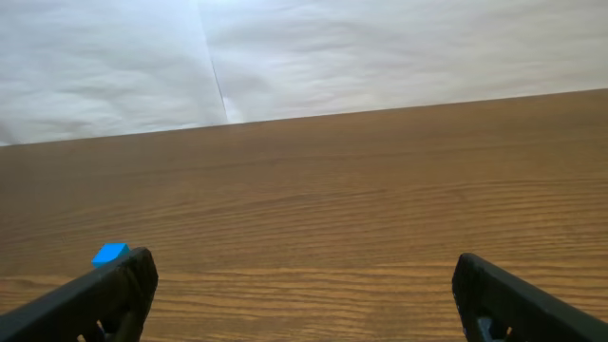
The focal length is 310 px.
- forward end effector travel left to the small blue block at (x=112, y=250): 7.1 in
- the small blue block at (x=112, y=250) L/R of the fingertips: Left
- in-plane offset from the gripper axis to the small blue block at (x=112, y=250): 8.3 in to the left, 6.3 in down
